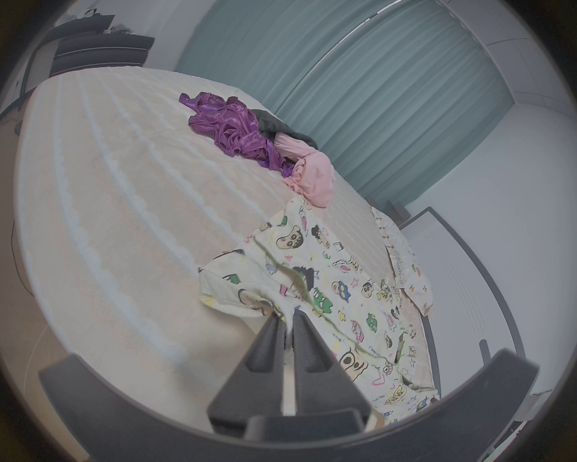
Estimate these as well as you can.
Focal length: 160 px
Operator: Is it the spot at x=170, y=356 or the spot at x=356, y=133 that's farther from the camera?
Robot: In this photo, of the spot at x=170, y=356 and the spot at x=356, y=133, the more distant one is the spot at x=356, y=133.
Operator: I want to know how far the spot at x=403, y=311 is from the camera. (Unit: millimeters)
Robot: In this image, the depth of the spot at x=403, y=311 is roughly 476 mm.
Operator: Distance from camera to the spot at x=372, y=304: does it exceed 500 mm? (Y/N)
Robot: N
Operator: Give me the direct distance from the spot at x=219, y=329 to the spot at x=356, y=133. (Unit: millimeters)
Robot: Measured point to point, the spot at x=219, y=329 and the spot at x=356, y=133 are 1652 mm apart.
